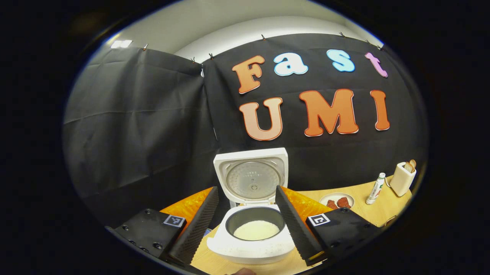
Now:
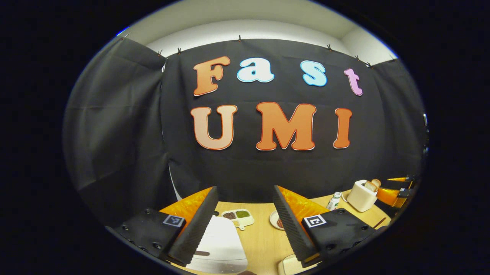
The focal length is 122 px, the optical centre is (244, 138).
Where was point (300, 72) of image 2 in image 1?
[329, 61]
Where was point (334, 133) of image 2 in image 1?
[374, 115]
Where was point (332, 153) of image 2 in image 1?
[376, 135]
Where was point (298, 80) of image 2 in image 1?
[330, 68]
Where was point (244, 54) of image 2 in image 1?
[274, 51]
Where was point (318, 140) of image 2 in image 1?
[360, 122]
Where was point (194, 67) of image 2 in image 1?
[233, 68]
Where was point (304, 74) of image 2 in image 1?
[333, 62]
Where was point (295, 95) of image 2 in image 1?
[331, 82]
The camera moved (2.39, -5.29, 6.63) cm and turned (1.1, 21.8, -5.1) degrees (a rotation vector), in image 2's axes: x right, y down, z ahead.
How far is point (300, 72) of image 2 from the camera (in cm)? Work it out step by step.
Match in image 1: (329, 61)
Lens distortion: too large to triangulate
Depth ≈ 62.0 cm
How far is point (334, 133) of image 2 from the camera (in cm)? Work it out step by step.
Match in image 1: (374, 115)
Lens distortion: too large to triangulate
Depth ≈ 62.5 cm
